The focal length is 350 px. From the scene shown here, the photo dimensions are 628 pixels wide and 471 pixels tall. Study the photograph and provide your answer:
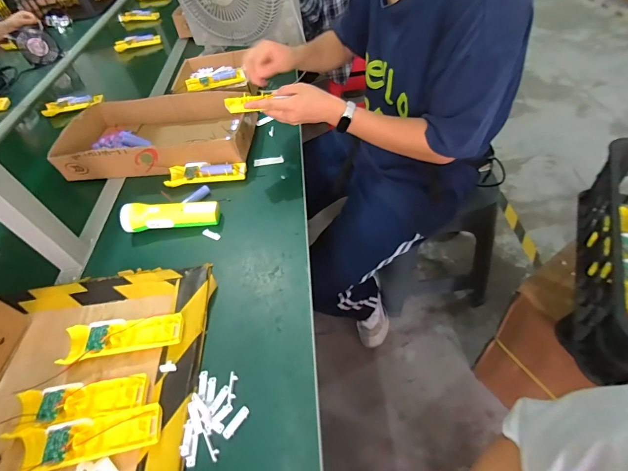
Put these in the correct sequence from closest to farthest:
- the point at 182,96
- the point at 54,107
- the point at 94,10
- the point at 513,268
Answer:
the point at 182,96 < the point at 54,107 < the point at 513,268 < the point at 94,10

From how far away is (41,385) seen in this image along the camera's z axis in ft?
1.603

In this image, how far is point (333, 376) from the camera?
46.86 inches

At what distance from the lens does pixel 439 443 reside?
104.8 cm

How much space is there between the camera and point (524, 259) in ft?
4.439

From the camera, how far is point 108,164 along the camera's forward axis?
0.744 meters

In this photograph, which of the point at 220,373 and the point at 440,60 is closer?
the point at 220,373

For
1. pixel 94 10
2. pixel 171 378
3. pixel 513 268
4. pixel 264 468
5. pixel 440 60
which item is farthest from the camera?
pixel 94 10

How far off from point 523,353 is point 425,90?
26.31 inches

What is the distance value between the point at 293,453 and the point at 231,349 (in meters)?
0.154

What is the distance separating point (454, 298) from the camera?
1.285 metres

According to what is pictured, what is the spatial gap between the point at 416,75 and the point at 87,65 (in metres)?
1.863

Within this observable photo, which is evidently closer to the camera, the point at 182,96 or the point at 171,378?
the point at 171,378

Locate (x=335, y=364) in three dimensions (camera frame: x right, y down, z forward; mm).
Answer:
(75, 428, 1209)

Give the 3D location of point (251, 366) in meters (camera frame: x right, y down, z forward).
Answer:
(-0.082, 0.175, 0.487)

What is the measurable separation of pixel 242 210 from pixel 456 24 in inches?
18.74

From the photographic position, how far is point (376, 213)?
794mm

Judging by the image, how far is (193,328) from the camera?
0.518 m

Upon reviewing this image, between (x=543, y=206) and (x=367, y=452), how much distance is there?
117.8 cm

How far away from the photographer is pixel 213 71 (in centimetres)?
100.6

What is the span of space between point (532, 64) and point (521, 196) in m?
1.253

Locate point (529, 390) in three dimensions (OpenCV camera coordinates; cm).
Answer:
(55.4, 39.6, 91.8)

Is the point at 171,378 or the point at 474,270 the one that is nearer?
the point at 171,378
